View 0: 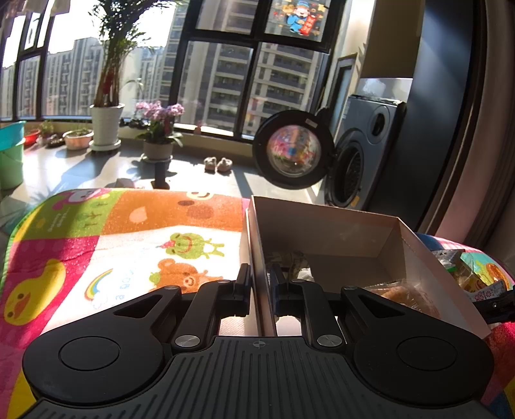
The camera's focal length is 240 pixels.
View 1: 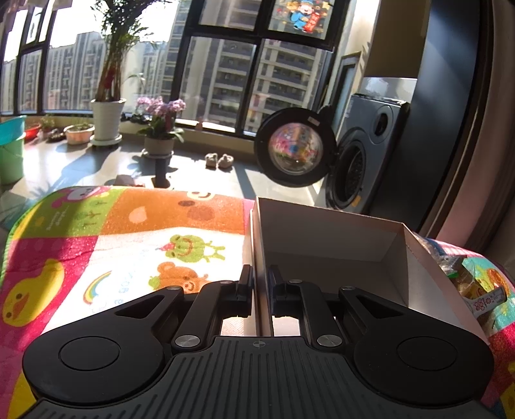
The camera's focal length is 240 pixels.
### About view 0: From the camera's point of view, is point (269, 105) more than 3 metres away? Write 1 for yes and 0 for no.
0

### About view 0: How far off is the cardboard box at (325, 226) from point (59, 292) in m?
0.32 metres.

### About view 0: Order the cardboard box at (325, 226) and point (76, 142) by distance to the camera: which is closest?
The cardboard box at (325, 226).

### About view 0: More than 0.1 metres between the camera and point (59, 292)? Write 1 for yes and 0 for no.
1

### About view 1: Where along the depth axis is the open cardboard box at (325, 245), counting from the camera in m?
0.26 metres.

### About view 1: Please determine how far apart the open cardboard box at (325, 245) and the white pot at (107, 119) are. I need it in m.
2.12 metres.

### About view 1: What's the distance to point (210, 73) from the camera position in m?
1.95 metres.

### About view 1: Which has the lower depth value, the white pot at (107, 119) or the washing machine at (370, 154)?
The washing machine.

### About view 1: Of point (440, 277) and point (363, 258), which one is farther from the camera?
Point (363, 258).

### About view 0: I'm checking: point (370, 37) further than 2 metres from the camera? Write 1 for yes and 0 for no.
0

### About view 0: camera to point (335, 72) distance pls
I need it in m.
1.72 metres.

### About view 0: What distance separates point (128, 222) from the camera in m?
0.30 metres.

